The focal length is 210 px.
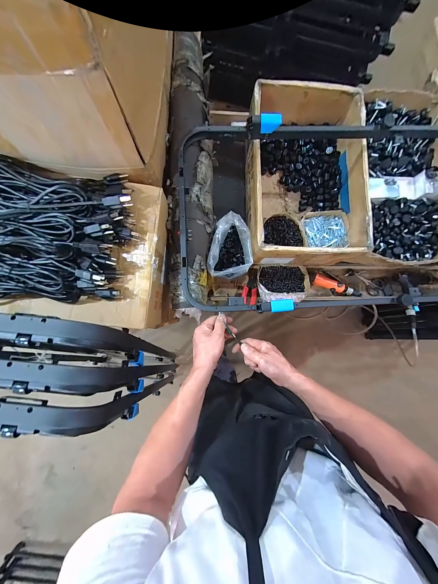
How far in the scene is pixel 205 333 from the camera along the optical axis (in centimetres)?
48.6

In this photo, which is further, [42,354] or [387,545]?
[42,354]

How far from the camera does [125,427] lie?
1431 mm

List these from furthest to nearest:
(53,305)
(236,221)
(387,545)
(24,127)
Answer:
(236,221), (53,305), (24,127), (387,545)

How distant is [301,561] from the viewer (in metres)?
0.194

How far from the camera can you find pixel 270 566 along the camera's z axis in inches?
7.57

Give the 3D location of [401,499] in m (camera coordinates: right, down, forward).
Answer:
(0.289, 0.327, 0.326)

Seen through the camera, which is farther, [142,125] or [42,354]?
[42,354]

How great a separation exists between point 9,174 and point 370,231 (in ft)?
2.914

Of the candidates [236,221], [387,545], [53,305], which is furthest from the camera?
[236,221]

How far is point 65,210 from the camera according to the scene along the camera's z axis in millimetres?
417

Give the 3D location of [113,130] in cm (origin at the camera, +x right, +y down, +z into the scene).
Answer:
(-19.1, -29.3, 37.2)

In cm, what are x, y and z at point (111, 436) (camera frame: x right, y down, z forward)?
(-73.2, 98.3, 140.2)

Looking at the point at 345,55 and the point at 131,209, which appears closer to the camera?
the point at 131,209

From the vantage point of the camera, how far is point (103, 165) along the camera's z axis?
1.504 ft

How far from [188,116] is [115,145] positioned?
30.7 centimetres

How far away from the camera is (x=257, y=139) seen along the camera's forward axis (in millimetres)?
592

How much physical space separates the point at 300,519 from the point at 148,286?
446mm

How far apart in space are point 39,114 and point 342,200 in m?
0.844

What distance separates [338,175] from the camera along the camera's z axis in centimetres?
74.8

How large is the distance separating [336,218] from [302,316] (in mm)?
844

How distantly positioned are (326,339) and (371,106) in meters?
1.286

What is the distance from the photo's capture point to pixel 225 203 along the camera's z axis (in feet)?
2.536
